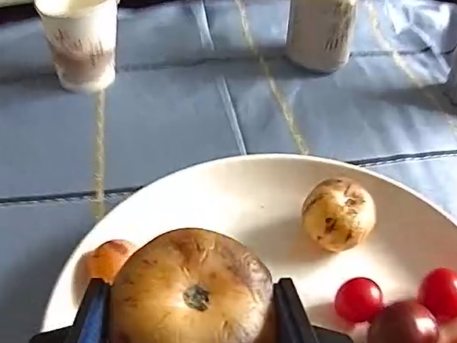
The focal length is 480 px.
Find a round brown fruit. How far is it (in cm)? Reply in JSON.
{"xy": [192, 315], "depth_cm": 10.2}
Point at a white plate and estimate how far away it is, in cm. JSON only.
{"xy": [259, 182], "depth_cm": 30.6}
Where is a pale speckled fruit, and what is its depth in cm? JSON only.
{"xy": [338, 213], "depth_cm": 26.3}
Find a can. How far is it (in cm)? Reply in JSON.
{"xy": [321, 16], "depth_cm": 41.1}
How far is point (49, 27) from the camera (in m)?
0.382
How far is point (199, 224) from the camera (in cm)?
29.3
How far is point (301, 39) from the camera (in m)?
0.437
